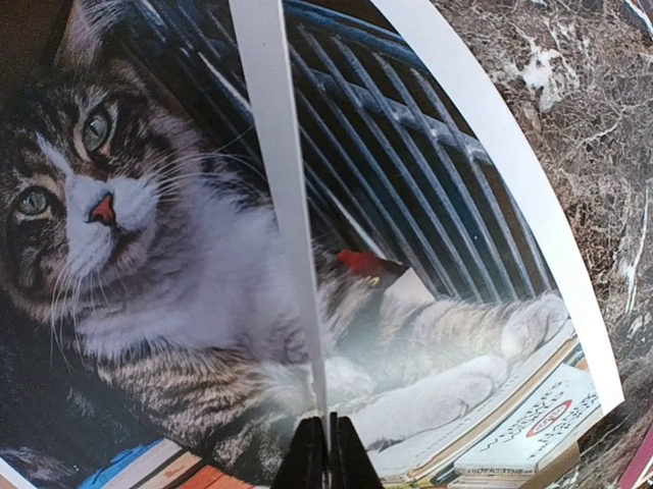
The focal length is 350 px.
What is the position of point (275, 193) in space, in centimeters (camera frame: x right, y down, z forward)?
(-1.2, -1.5, 9.9)

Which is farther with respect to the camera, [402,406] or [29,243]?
[402,406]

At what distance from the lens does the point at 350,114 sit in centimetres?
9.6

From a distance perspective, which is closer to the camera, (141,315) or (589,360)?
(141,315)

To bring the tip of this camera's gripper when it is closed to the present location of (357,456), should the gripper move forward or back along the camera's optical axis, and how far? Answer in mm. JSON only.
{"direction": "back", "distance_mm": 24}

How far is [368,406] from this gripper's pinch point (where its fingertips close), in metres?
0.033

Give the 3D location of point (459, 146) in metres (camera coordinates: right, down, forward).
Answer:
(0.045, -0.032, 0.102)

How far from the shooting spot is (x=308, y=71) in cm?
9.2

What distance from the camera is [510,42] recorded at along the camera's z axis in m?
0.101

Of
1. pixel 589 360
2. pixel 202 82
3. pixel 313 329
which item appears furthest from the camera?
pixel 589 360

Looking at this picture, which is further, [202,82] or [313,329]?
[313,329]

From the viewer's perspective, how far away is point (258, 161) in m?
0.096

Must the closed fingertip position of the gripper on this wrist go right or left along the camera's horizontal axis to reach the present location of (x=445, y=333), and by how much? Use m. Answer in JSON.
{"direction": "right", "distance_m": 0.043}

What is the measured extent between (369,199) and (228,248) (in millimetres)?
44

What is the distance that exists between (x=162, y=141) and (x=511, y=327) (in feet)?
0.454

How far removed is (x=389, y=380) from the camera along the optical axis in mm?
119

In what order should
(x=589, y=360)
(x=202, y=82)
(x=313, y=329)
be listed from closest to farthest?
1. (x=202, y=82)
2. (x=313, y=329)
3. (x=589, y=360)

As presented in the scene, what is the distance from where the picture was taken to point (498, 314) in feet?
0.386

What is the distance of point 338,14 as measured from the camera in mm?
89

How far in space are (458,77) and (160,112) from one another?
0.092 metres

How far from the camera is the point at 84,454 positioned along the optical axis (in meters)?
0.113

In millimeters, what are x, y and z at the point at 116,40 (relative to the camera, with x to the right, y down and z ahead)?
(-61, -63, 82)

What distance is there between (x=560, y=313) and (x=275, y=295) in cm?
11.7

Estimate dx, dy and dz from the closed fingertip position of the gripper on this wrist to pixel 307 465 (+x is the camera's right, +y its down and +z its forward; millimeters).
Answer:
(-5, -6, -26)

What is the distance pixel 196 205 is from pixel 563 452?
0.784 feet

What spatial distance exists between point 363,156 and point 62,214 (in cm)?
9.7

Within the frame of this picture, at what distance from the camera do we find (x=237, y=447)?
11.9 centimetres
